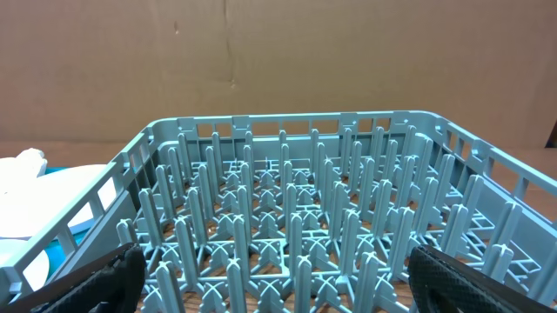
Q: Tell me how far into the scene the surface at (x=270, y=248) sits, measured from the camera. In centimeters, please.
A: 32.3 cm.
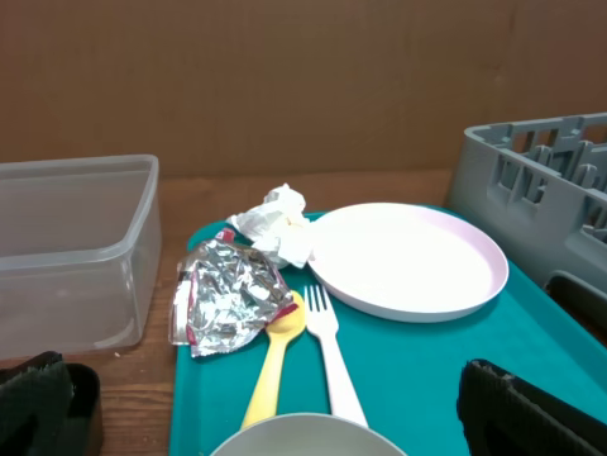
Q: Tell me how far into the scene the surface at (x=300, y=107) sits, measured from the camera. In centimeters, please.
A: 57.6 cm.
